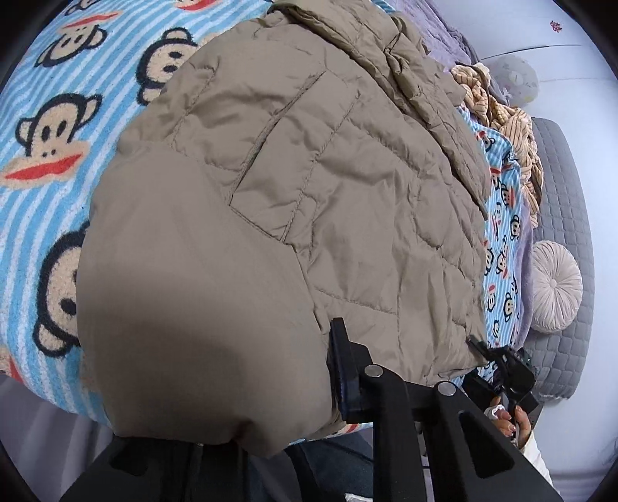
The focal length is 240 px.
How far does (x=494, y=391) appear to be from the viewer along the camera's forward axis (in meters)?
0.26

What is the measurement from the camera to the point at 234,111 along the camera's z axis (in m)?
0.11

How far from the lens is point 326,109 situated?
0.14 metres

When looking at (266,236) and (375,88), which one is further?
(375,88)

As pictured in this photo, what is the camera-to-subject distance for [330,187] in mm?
145

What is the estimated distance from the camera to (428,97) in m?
0.24

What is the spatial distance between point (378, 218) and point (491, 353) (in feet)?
1.01

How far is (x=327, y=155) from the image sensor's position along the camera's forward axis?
0.467 feet

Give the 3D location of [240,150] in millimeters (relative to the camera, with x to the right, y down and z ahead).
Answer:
(-38, -60, 112)

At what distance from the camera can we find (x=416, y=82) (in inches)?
8.35

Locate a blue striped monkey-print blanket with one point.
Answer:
(46, 192)

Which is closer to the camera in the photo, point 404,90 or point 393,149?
point 393,149

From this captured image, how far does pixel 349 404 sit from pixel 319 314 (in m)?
0.06

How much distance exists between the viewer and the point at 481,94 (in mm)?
472

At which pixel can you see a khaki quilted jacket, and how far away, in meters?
(309, 192), 0.136 meters

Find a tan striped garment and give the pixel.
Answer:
(498, 112)

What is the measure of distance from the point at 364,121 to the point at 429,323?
18.2cm

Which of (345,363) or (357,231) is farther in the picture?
(357,231)

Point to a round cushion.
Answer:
[556,285]

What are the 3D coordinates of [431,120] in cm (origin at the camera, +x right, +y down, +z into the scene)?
(15.9, -19.0, 24.4)

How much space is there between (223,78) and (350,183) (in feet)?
0.35
